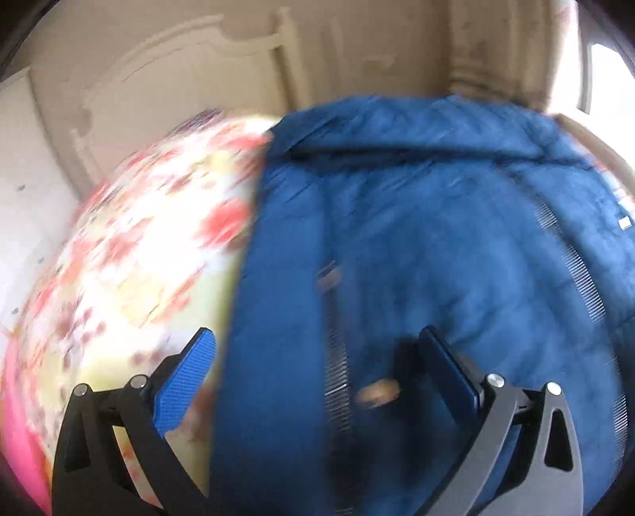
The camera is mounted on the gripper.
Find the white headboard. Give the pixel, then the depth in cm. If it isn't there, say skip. x=179, y=79, 80 cm
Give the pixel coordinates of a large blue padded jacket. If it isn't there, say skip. x=416, y=246
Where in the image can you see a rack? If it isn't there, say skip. skip
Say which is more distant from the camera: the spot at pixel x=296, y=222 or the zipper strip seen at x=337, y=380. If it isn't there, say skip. the spot at pixel x=296, y=222
